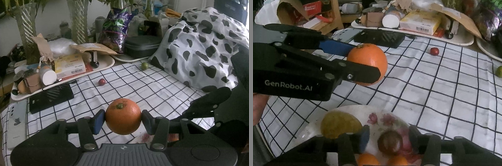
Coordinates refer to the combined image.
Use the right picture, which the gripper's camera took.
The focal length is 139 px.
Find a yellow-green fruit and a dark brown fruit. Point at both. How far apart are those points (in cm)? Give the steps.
Yellow-green fruit: pixel (340, 124), depth ≈ 15.5 cm
Dark brown fruit: pixel (390, 143), depth ≈ 16.5 cm
Difference across the image ≈ 6.4 cm
Depth difference = 16.5 − 15.5 = 1.0 cm
Distance = √(difference across the image² + depth difference²) = √(6.4² + 1.0²) = 6.5 cm
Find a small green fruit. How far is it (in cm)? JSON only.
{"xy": [501, 71], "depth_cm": 23.9}
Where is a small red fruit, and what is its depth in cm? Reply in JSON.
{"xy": [434, 50], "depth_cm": 30.5}
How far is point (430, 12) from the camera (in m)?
0.394
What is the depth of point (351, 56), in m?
0.146
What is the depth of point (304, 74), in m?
0.074
